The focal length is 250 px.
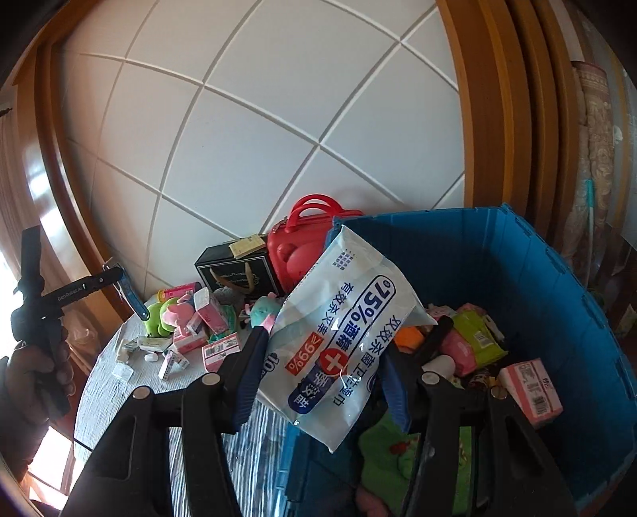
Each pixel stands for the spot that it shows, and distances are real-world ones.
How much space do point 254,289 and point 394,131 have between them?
2.205 ft

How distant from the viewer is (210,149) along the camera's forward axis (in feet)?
2.170

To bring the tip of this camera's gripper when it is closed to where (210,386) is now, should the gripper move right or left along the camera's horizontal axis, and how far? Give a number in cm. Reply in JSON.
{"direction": "left", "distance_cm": 3.8}

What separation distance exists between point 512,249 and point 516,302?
0.110 meters

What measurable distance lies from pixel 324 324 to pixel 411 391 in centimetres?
4.8

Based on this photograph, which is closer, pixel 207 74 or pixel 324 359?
pixel 324 359

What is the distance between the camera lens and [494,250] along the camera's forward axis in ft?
1.530

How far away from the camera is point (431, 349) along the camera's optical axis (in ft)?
1.265

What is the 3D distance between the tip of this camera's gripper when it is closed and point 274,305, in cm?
56.2

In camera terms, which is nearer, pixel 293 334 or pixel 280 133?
pixel 293 334

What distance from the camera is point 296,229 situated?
0.670m

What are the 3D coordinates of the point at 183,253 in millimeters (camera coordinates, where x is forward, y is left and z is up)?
(897, 550, 66)

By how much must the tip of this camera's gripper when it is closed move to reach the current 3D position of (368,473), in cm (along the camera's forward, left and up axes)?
(12.9, -7.2, -25.8)

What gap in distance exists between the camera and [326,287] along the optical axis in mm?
114

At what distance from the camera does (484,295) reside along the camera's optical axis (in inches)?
20.37

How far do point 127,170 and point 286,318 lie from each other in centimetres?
100.8

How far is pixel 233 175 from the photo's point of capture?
71.5cm

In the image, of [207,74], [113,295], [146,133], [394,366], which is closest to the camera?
[394,366]

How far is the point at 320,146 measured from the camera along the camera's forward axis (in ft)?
2.159

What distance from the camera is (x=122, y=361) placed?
0.638 m

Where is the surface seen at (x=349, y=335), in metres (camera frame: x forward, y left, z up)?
(0.103, -0.014, -0.028)

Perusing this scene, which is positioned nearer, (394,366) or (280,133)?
(394,366)

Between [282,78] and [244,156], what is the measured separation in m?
0.271

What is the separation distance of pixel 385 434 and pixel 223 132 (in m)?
0.838

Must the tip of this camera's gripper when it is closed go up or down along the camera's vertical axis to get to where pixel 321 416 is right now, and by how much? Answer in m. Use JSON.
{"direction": "down", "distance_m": 0.031}

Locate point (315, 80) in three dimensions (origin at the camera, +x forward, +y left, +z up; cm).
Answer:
(53.8, 0.5, 53.0)

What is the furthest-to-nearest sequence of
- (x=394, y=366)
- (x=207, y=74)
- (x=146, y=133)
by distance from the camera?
(x=146, y=133) > (x=207, y=74) > (x=394, y=366)
